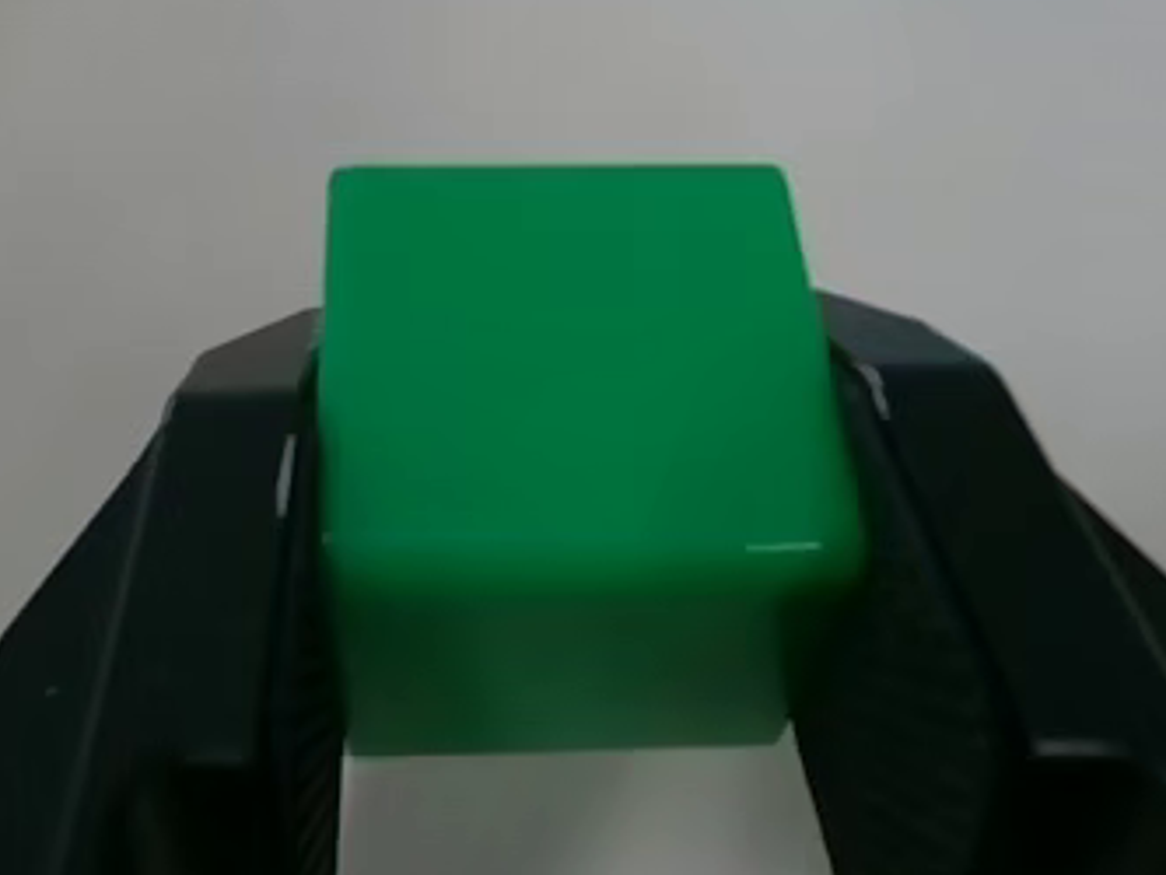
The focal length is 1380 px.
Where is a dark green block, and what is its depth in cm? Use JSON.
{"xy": [583, 439], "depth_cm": 7.4}
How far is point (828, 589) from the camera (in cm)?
7.1
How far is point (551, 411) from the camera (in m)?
0.07
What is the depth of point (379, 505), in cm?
7.3
